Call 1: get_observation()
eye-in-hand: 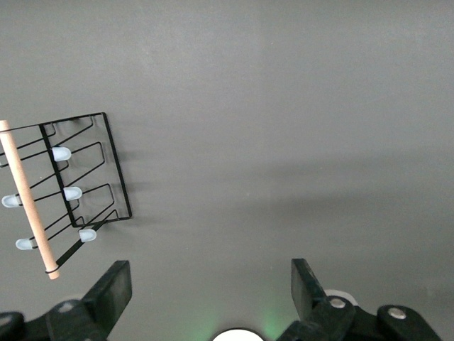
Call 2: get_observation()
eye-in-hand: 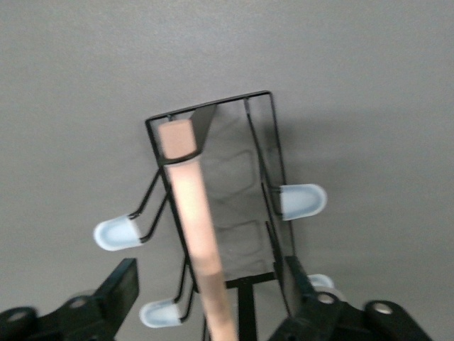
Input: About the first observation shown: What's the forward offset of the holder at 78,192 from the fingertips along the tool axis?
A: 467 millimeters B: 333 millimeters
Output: B
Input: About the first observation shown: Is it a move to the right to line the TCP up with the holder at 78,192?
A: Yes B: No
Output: B
